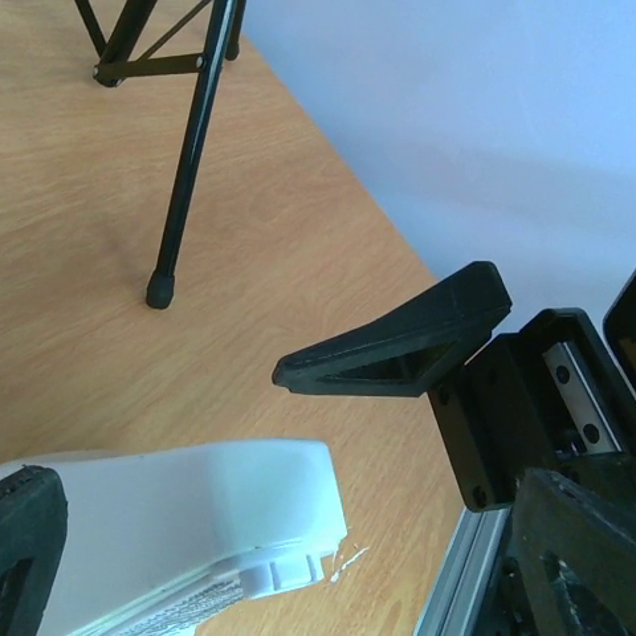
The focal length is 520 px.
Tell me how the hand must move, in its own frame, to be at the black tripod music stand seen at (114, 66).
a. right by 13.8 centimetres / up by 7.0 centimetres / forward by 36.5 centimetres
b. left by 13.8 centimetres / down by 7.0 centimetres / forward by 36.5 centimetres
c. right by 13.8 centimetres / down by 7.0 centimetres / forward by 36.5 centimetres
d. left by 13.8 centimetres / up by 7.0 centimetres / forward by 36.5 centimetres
d.

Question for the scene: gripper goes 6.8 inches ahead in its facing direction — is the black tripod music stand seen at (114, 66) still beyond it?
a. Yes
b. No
a.

